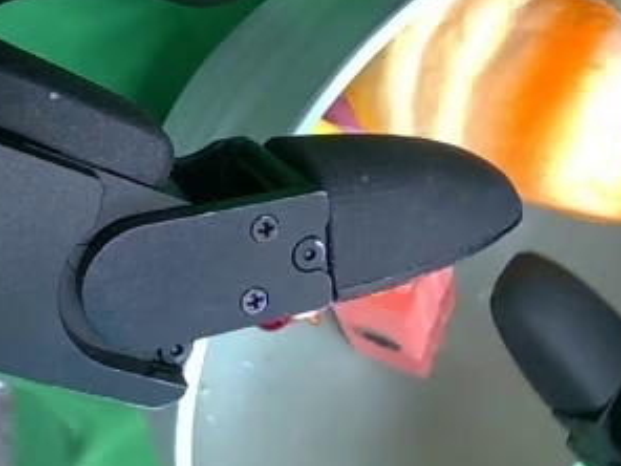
Between the spot at (538, 110) and the spot at (36, 110), the nearer to the camera turns out to be the spot at (36, 110).
Between the spot at (313, 173) and the spot at (519, 47), the nearer to the camera turns out to be the spot at (313, 173).
Between the spot at (596, 137) and the spot at (240, 431), the nearer to the camera turns out to be the spot at (596, 137).
